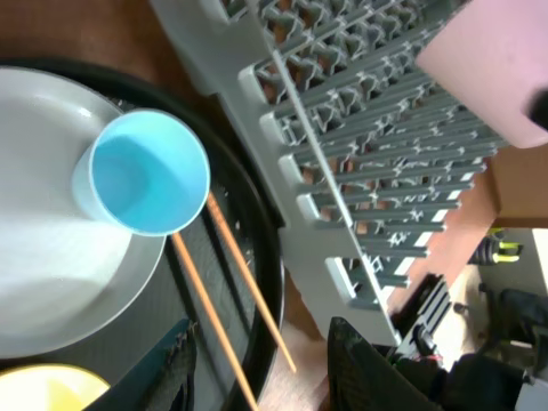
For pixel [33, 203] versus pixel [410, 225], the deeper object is pixel [410, 225].
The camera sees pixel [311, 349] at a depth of 43 centimeters.
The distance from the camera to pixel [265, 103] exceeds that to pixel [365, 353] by 24 centimeters.
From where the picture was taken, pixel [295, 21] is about 41 centimeters away.
